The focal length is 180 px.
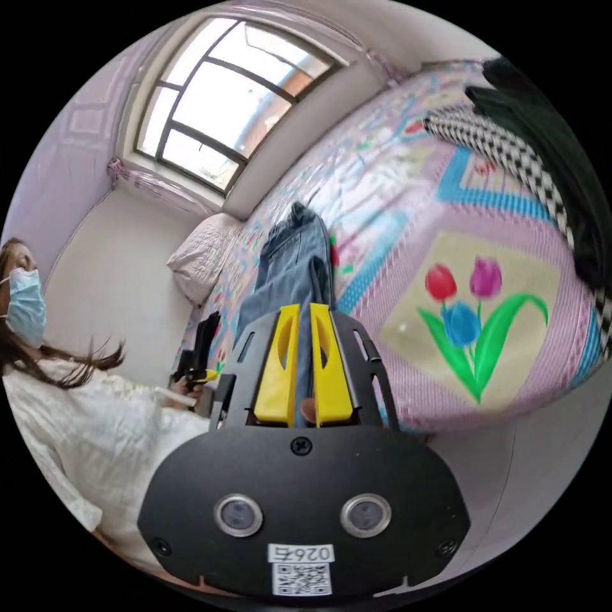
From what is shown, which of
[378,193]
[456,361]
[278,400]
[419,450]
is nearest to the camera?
[419,450]

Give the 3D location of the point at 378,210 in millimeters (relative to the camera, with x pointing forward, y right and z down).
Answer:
(284, 131, -185)

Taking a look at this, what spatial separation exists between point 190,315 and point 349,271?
1991 mm

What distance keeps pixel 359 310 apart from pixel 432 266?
0.113 metres

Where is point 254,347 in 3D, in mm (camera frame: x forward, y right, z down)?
(86, -26, 18)

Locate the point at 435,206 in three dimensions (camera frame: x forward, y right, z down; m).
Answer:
(0.200, 0.190, -0.154)

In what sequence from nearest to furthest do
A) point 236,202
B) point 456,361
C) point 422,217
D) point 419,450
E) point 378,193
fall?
1. point 419,450
2. point 456,361
3. point 422,217
4. point 378,193
5. point 236,202

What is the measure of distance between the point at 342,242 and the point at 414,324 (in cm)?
21.5

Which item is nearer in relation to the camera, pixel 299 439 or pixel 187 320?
pixel 299 439

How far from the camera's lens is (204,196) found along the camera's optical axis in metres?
1.634

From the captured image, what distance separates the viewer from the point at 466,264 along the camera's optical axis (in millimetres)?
154

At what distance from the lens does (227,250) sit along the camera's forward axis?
168.3 cm

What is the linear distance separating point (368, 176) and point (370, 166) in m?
0.058

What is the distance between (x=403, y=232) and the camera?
233 millimetres

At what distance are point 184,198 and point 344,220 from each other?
221.1cm

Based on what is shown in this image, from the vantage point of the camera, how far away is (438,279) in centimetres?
17.7

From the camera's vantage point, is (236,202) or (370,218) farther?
(236,202)

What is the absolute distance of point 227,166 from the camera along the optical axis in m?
1.730

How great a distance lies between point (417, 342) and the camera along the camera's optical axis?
173 millimetres

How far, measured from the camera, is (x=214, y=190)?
1.739m

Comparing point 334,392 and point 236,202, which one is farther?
point 236,202

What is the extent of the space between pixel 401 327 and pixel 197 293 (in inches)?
73.21

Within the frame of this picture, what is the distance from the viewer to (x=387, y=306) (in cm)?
21.5
